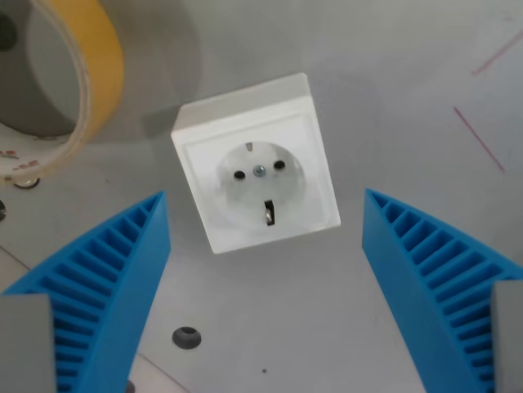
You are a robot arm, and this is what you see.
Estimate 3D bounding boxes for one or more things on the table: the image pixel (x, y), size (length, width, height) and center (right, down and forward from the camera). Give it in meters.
- white power socket: [254, 163]; [0.062, 0.060, 0.050]; [-0.001, -0.017, 0.232] m

